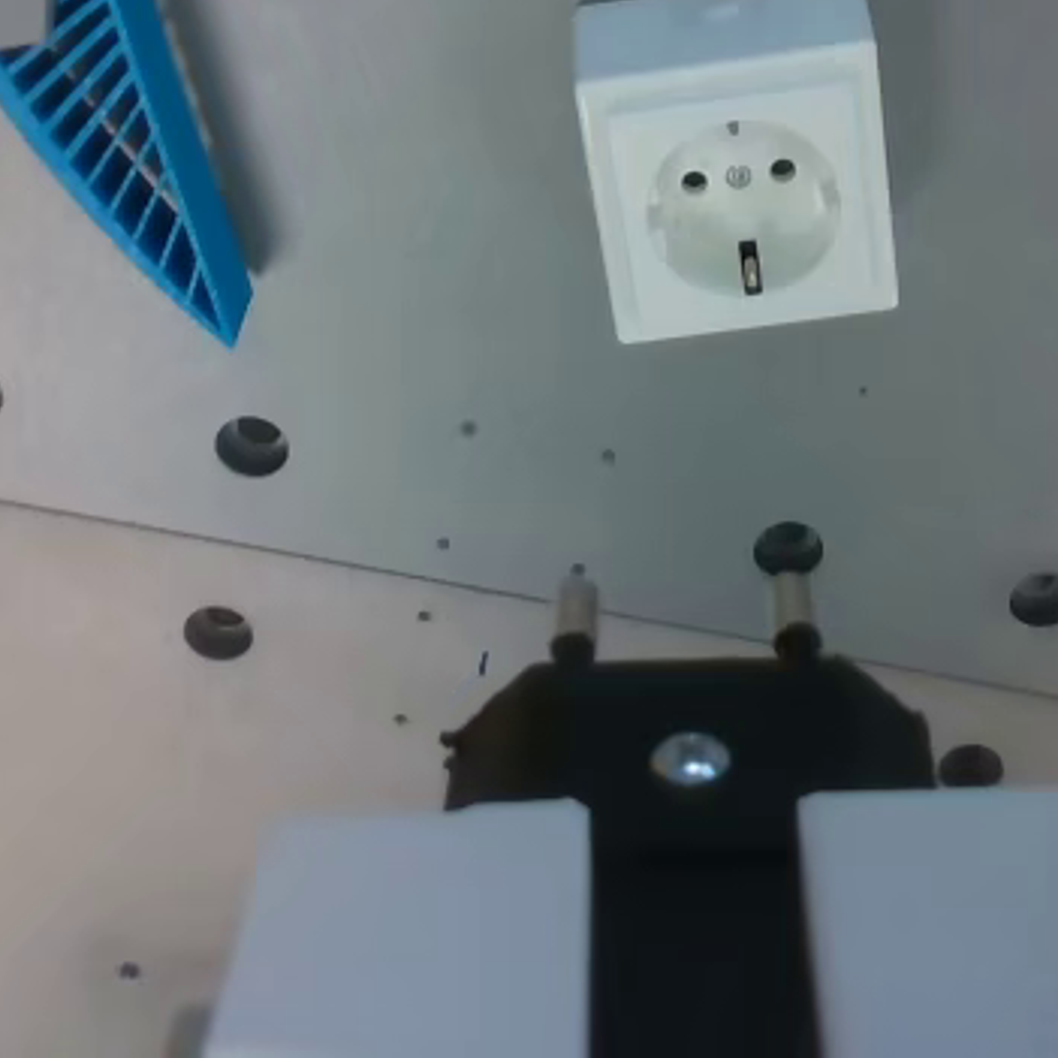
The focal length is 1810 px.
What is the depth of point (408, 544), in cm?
47.2
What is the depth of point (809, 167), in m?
0.383
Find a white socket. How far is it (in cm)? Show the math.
Position in the image: (724, 100)
Endpoints: (591, 178), (880, 137)
Size in pixels = √((880 − 591)² + (178 − 137)²) = 292 px
Physical size ≈ 5.9 cm
Depth = focal length × physical size / size in pixels = 1810 × 5.9 / 292 = 36.6 cm
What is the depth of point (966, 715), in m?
0.497
